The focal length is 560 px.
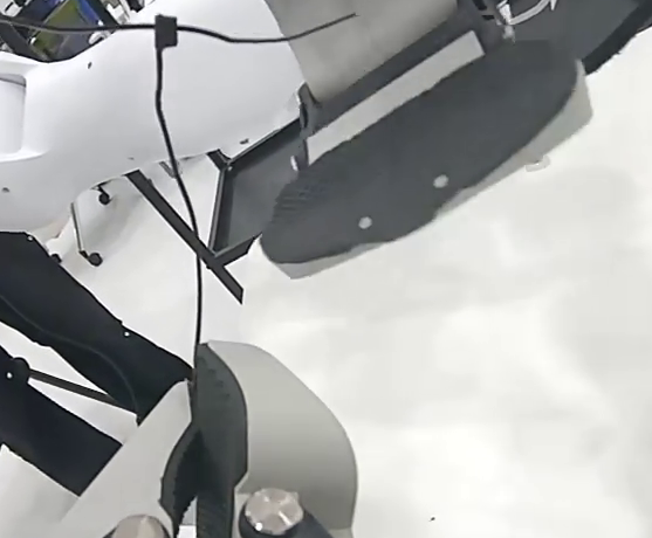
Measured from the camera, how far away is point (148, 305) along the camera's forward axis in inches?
72.78

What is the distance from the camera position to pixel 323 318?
464mm

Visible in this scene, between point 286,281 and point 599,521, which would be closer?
point 599,521

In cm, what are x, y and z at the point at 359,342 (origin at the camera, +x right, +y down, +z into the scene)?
(2.1, 5.9, 42.7)

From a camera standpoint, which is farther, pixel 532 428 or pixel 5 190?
pixel 5 190

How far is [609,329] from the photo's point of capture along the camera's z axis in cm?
34.4

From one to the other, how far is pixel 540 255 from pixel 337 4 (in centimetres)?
29.4

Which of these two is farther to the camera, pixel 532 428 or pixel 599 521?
pixel 532 428

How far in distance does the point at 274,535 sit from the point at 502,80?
0.102 meters

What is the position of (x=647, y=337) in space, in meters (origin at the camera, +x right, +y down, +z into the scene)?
(0.167, 0.039, 0.330)

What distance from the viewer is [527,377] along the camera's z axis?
1.135 feet

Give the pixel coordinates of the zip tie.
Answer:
(182, 200)

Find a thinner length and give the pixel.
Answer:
[242,40]

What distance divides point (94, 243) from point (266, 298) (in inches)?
84.75

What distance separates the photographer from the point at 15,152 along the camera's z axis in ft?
1.195

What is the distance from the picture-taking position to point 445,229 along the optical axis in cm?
46.3

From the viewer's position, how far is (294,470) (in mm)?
90

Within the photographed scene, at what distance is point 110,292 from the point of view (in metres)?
2.048

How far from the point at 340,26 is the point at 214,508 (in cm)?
11.8
